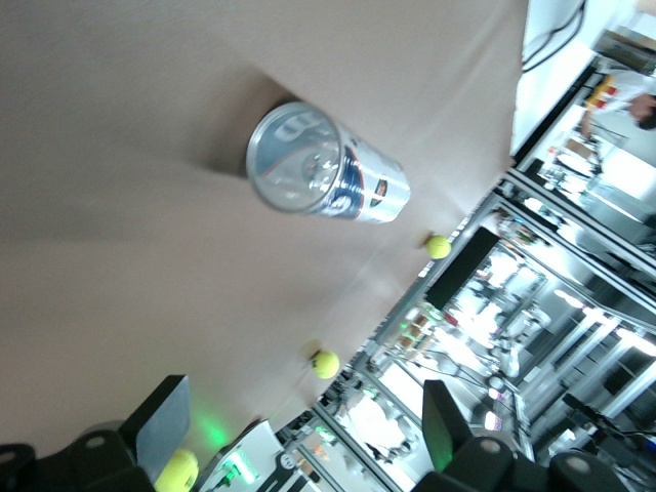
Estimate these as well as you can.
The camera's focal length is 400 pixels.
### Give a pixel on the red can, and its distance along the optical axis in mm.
I can't tell, because I don't see any red can.

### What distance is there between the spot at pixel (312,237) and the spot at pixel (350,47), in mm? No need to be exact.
241 millimetres

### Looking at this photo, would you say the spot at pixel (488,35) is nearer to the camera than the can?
no

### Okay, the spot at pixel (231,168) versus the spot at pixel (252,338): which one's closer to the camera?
the spot at pixel (231,168)

